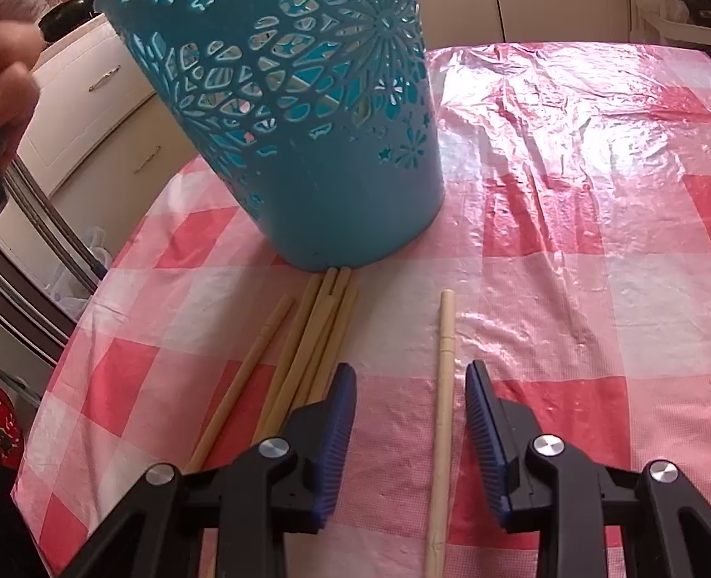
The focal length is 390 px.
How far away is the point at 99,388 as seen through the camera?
195 millimetres

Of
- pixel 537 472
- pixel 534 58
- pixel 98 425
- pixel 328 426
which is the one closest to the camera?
pixel 537 472

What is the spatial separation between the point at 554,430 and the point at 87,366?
0.878 feet

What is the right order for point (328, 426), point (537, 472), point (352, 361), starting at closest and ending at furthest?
point (537, 472)
point (328, 426)
point (352, 361)

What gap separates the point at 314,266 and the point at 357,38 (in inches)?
4.25

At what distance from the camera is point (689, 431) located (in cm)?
8.1

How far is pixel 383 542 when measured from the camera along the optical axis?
102 millimetres

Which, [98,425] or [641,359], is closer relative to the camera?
[641,359]

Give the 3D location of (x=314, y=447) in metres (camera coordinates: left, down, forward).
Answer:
(0.010, 0.037, 0.084)

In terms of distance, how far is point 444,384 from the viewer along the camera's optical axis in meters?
0.129

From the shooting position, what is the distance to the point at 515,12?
2.533 feet

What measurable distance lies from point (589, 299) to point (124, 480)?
224 millimetres

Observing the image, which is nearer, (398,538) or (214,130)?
(398,538)

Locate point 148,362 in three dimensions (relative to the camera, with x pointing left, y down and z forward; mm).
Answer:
(118, 41, 193)

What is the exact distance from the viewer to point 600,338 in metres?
0.116

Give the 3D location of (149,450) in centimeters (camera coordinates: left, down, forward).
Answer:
(10.2, 7.6, 15.6)

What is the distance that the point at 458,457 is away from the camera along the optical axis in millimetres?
112

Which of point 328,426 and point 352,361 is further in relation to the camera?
point 352,361

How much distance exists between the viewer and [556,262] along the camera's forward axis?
142 mm

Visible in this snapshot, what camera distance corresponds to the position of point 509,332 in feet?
0.437

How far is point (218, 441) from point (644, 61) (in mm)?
401

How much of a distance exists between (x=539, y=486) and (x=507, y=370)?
2.45 inches

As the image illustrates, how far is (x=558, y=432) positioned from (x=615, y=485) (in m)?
0.042
